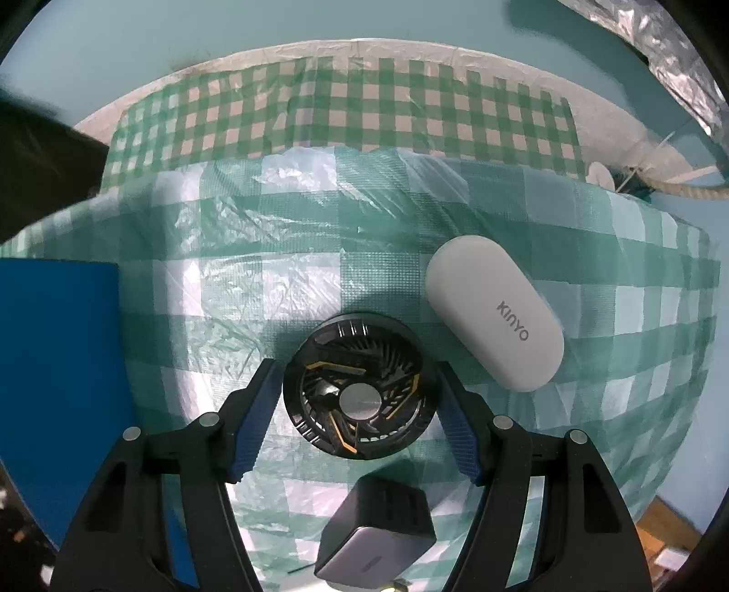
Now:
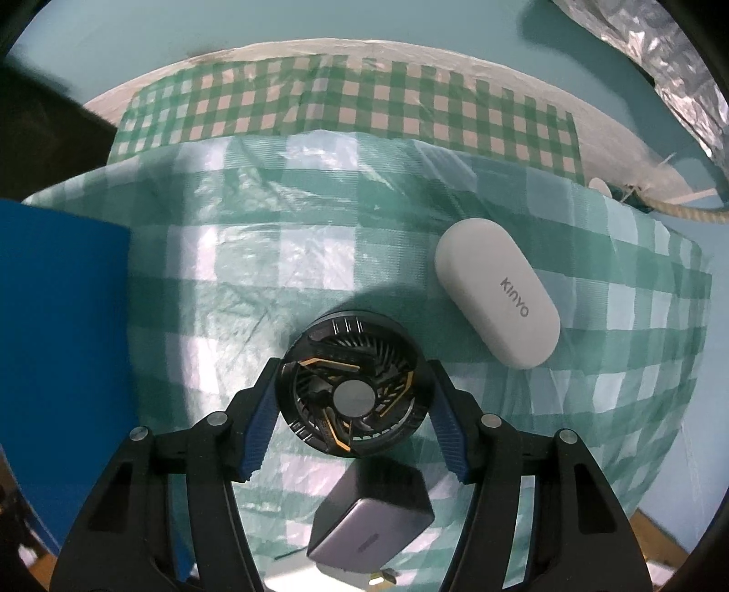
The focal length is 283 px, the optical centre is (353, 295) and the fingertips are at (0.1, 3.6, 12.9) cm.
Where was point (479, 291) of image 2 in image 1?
[473, 316]
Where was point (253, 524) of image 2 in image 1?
[264, 542]
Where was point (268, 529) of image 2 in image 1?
[279, 547]
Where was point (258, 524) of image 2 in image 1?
[269, 543]
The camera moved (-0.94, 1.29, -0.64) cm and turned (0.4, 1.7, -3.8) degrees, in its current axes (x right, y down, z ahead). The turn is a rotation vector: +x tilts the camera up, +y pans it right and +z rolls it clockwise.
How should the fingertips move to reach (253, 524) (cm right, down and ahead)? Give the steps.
Same point in image 1: (264, 542)
Lens distortion: too large to triangulate
Estimated depth ~ 13.4 cm
Right of the camera ~ -6.7 cm
Down from the camera ~ 15.5 cm
From the fingertips = (right, down, depth) - fingertips = (-6.7, 15.5, 13.4) - (0.1, 3.6, 12.9) = (-6.8, 11.9, 0.5) cm
Between the fingers? no
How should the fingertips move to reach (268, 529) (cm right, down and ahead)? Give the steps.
Same point in image 1: (279, 547)
Lens distortion: too large to triangulate
Estimated depth ~ 13.4 cm
Right of the camera ~ -5.7 cm
Down from the camera ~ 15.8 cm
From the fingertips = (right, down, depth) - fingertips = (-5.7, 15.8, 13.4) - (0.1, 3.6, 12.9) = (-5.8, 12.2, 0.5) cm
Between the fingers? no
